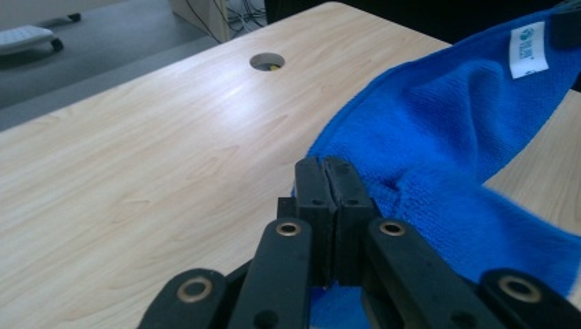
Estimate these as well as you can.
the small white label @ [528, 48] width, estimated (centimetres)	2
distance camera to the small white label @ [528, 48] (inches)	8
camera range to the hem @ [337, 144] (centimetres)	15
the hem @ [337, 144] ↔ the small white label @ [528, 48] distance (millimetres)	153
